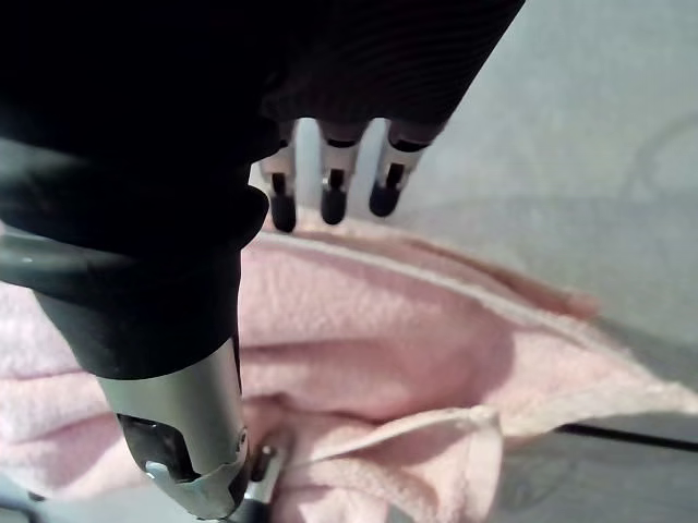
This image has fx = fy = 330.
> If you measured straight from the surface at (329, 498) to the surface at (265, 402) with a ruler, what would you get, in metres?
Roughly 0.081m in a straight line.
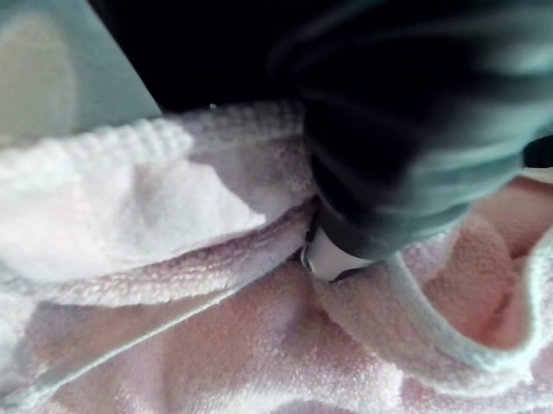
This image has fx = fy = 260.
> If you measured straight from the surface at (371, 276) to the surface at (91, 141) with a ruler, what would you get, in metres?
Roughly 0.083m in a straight line.
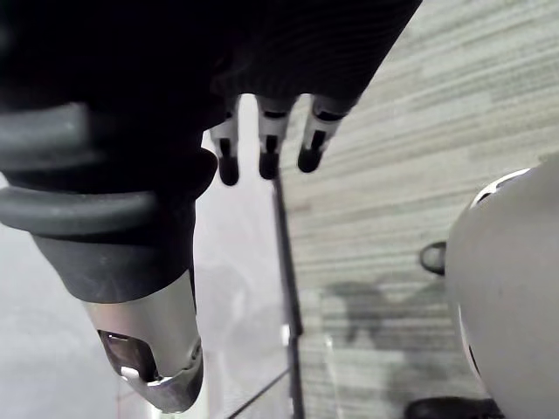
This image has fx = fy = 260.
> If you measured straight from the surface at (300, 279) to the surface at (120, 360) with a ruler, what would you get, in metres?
Roughly 0.581m in a straight line.
